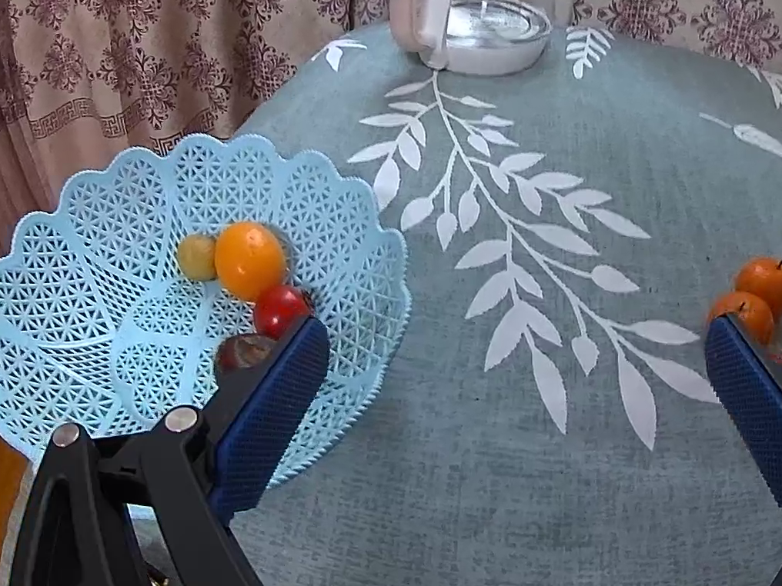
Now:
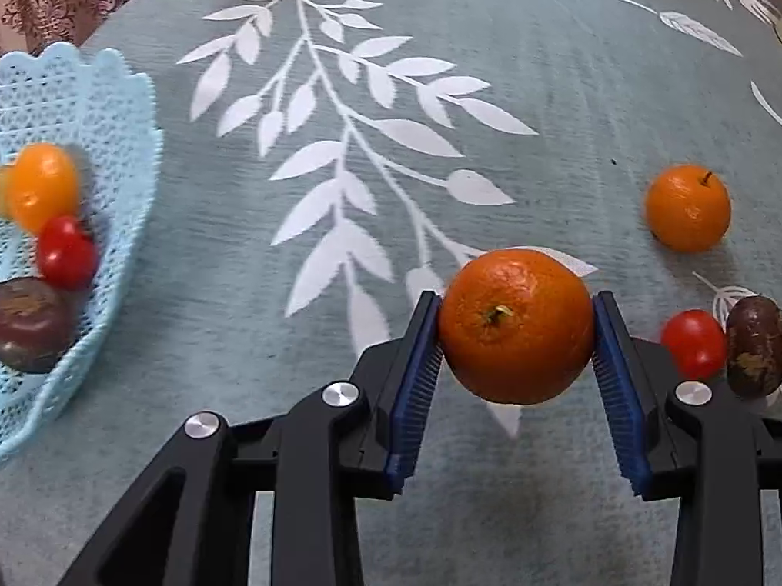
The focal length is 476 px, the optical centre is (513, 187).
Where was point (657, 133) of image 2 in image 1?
[737, 234]
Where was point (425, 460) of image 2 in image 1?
[595, 465]
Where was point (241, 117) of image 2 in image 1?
[419, 215]
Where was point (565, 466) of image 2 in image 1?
[686, 469]
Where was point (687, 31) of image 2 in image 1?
[756, 143]
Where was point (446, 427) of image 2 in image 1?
[607, 443]
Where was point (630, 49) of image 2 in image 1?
[713, 163]
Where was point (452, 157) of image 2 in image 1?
[592, 255]
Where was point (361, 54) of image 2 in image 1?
[508, 168]
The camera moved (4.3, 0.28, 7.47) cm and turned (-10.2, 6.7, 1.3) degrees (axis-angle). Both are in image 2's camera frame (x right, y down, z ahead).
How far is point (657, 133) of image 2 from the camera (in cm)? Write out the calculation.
Match in image 1: (737, 234)
Lens distortion: too large to triangulate
Depth ≈ 26.2 cm
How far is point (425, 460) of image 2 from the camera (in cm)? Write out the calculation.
Match in image 1: (595, 465)
Lens distortion: too large to triangulate
Depth ≈ 12.8 cm
